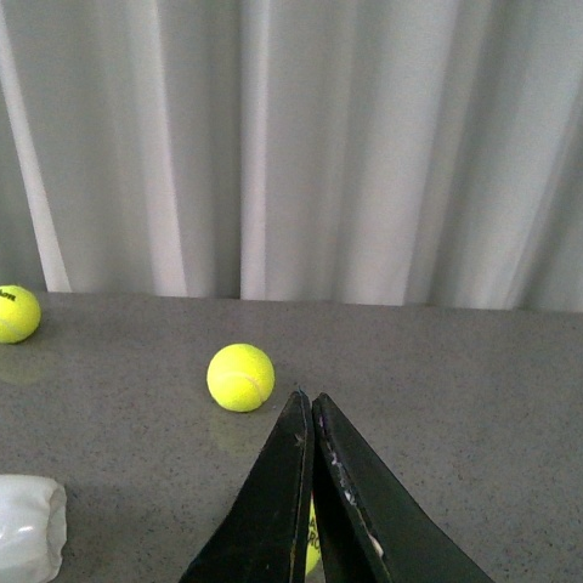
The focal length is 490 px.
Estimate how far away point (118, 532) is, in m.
0.375
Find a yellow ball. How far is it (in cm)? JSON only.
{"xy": [241, 373], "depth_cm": 46.1}
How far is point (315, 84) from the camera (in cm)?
56.2
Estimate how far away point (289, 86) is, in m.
0.548
